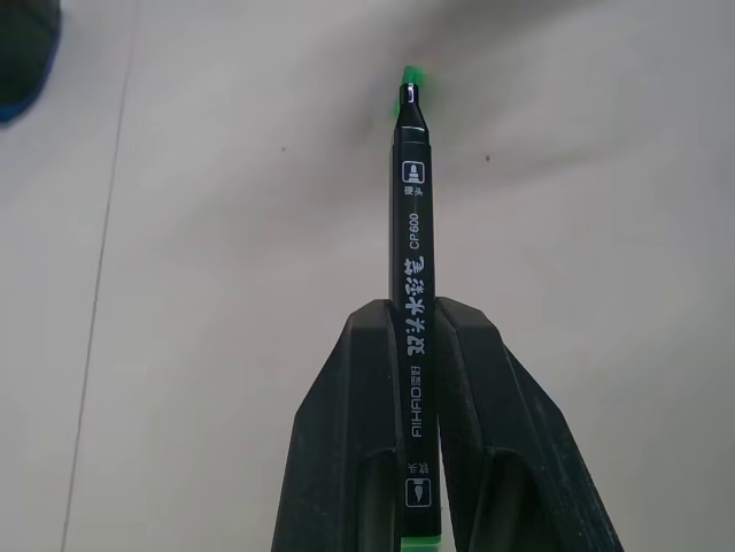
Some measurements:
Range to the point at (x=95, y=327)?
24.9 centimetres.
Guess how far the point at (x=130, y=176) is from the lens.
29.9 centimetres.
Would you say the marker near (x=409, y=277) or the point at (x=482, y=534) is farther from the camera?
The marker near (x=409, y=277).
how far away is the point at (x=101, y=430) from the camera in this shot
21.8 centimetres.
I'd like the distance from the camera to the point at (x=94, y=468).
21.0 centimetres.
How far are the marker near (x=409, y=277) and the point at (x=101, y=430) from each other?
19.9 centimetres.
